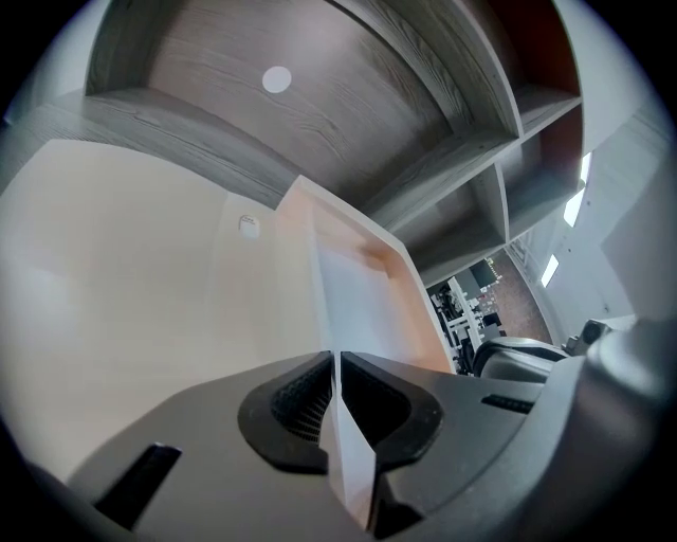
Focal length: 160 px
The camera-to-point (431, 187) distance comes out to 22.4 centimeters.
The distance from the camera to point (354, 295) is 20.7 centimeters.
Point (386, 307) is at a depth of 23.1 centimeters.
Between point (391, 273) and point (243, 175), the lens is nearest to point (243, 175).
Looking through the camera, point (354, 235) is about 24.2 centimeters away.
